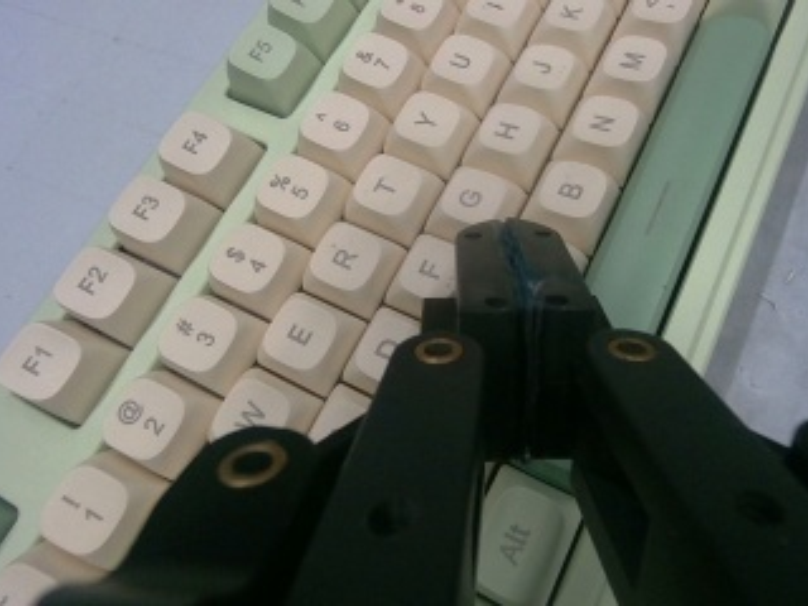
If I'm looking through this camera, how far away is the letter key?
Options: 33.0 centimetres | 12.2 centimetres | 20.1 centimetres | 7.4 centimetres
12.2 centimetres
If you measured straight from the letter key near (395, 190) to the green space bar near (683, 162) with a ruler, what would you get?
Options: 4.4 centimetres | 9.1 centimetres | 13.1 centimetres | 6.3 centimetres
6.3 centimetres
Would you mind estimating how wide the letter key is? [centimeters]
1.6 centimetres
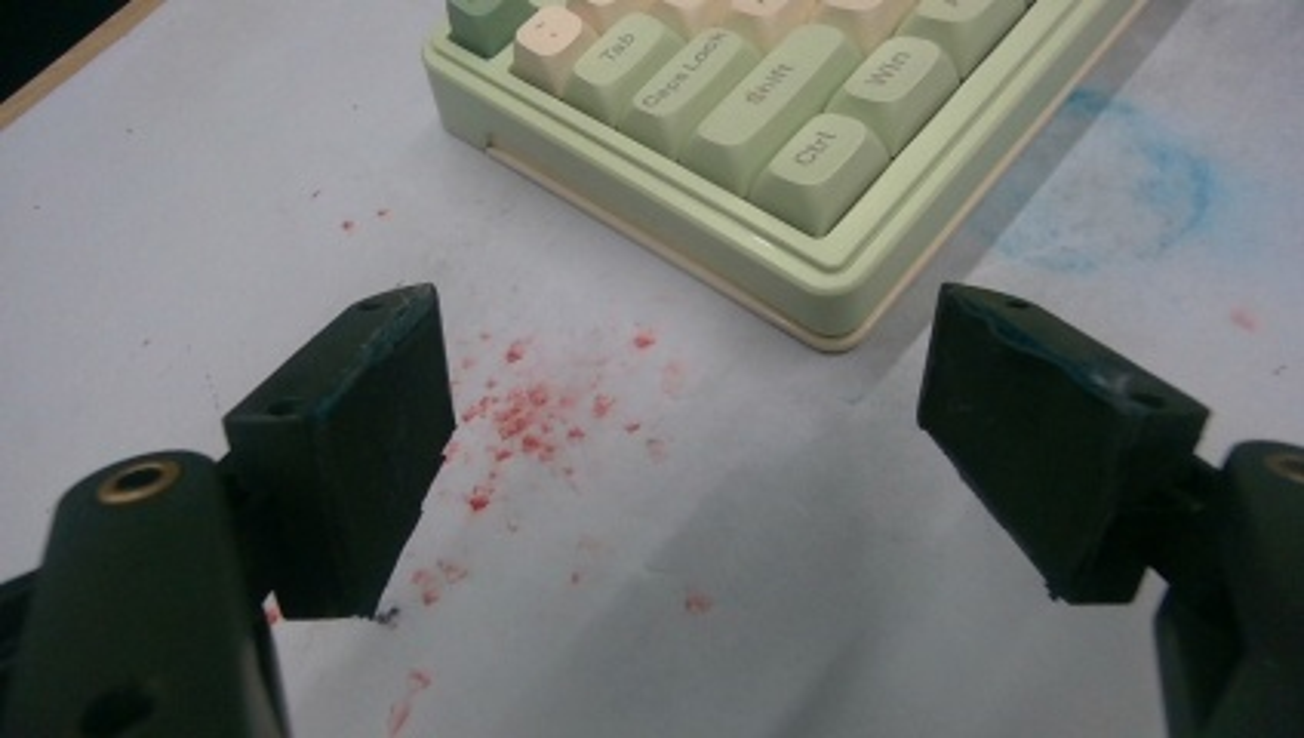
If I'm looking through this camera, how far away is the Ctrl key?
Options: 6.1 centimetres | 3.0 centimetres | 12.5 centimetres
12.5 centimetres
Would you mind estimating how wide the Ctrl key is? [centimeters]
1.6 centimetres
